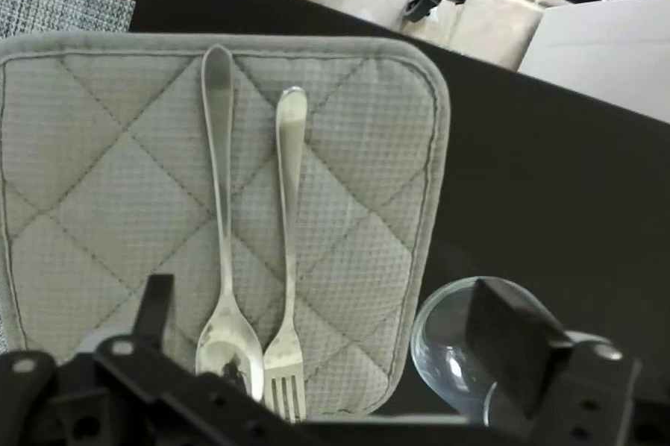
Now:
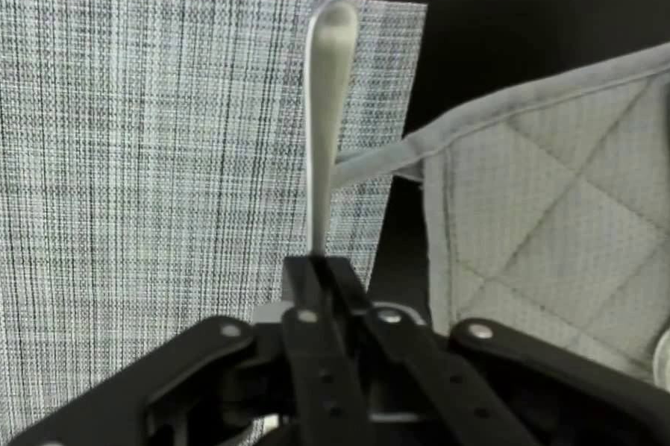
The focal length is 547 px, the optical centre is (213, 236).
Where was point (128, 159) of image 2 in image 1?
out of view
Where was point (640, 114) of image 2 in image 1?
[180, 88]
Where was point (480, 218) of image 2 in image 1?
[28, 143]
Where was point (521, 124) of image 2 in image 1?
[72, 65]
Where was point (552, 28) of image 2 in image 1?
hidden
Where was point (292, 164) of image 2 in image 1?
out of view
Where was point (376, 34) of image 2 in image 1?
[79, 11]
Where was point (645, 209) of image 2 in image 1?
[185, 181]
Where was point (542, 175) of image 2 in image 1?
[88, 119]
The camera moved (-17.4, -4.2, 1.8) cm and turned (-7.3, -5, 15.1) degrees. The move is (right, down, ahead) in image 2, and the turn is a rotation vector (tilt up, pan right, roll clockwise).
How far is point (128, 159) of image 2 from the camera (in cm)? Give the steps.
Match in image 1: out of view, so can't triangulate
Depth ≈ 31.3 cm
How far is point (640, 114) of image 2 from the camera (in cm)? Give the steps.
Match in image 1: (180, 88)
Lens distortion: small
With the camera's turn undone = (180, 88) rotated by (7.3, 5, -15.1) degrees = (179, 20)
Parallax in x = 179 − 640 = -461 px
Pixels from centre = 179 − 213 = -34 px
Depth = (focal length × move right − pixels from centre × move ahead) / parallax = (547 × (-17.4) − (-34) × 1.8) / (-461) = (-9517.8 − (-61.2)) / (-461) = -9456.6 / (-461) = 20.5 cm
